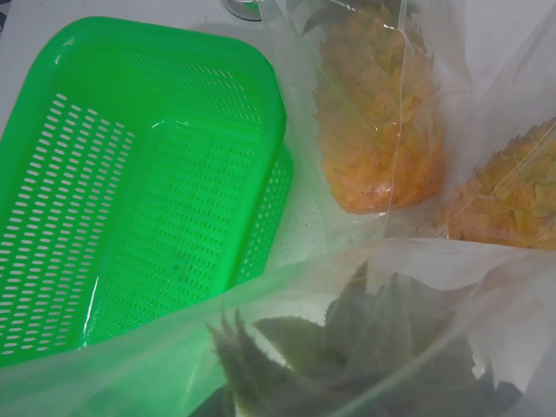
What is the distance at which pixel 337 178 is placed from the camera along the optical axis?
20.2 cm

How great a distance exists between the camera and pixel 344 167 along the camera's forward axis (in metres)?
0.197

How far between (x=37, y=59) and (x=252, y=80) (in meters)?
0.197

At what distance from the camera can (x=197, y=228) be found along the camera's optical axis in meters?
0.333

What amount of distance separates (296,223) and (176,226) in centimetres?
14.1

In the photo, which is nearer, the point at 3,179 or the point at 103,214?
the point at 3,179

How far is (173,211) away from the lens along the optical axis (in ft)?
1.156

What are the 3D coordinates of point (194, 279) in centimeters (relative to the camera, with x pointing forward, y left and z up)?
(32.3, 8.3, -7.1)

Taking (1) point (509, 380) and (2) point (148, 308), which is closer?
(1) point (509, 380)

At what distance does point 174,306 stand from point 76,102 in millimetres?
203

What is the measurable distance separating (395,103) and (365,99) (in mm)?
19

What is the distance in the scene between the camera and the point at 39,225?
33.3 centimetres

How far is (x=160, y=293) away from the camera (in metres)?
0.340

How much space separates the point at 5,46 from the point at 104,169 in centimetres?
35.3

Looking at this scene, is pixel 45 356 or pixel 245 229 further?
pixel 45 356

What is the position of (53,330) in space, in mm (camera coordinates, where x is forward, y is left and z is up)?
(353, 229, -122)

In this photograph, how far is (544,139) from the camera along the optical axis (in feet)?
0.418

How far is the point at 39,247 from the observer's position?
0.336m

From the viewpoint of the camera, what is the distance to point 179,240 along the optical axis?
342mm

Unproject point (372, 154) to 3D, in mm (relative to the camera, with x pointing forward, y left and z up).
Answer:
(185, -64, 33)

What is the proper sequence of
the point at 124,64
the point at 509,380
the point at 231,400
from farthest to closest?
the point at 124,64, the point at 509,380, the point at 231,400

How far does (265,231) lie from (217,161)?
0.109 metres

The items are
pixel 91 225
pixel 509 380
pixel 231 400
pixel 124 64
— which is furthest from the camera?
pixel 91 225
